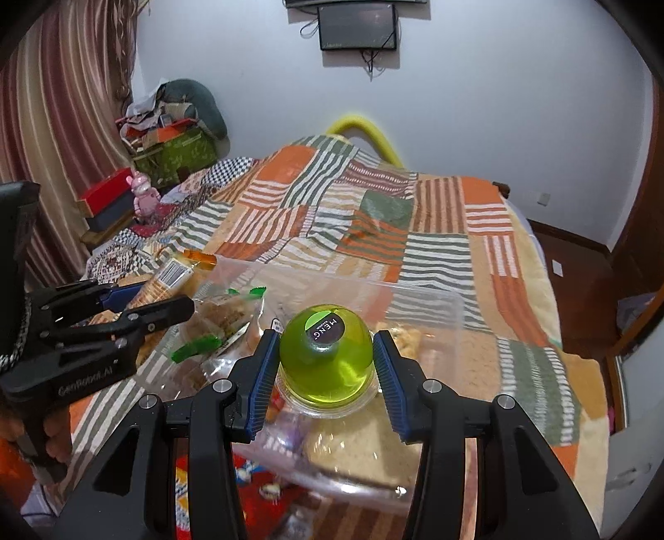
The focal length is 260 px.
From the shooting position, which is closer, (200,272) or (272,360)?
(272,360)

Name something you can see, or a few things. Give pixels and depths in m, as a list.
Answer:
- red snack bag [248,486]: 0.116 m
- pink toy [143,195]: 0.824 m
- packet [165,280]: 0.152 m
- green jelly cup [326,359]: 0.099 m

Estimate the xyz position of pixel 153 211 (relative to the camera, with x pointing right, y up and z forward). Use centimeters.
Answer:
(-71.2, 26.7, 87.1)

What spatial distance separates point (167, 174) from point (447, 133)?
5.384 feet

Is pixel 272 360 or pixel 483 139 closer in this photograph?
pixel 272 360

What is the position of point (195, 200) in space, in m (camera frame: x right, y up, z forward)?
(-0.526, 0.306, 0.917)

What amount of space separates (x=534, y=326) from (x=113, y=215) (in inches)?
52.21

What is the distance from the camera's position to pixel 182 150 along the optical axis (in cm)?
126.0

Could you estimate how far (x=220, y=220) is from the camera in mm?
552

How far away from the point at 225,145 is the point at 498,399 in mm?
1910

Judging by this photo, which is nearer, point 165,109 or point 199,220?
point 199,220

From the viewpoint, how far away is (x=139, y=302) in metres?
0.144

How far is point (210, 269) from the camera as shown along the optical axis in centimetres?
16.6

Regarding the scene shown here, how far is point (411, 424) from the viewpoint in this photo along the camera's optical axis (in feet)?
0.201

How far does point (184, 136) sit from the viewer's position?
1251mm

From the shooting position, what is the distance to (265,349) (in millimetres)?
98

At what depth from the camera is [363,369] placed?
0.350ft

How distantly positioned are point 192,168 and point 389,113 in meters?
1.224
